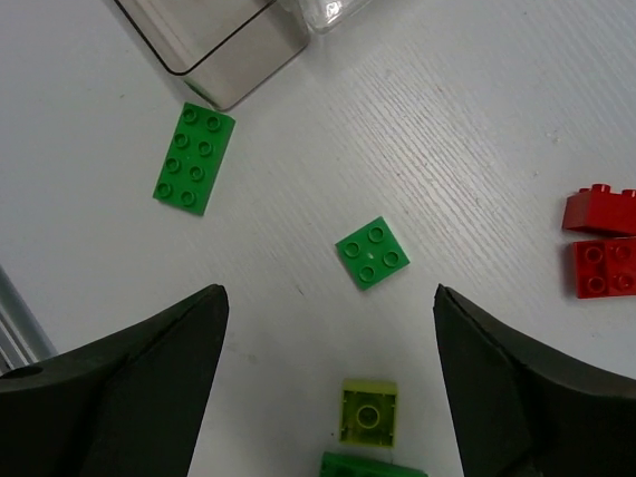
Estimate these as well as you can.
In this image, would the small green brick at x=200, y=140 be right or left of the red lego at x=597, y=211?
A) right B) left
B
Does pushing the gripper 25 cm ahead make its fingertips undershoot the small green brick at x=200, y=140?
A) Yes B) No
B
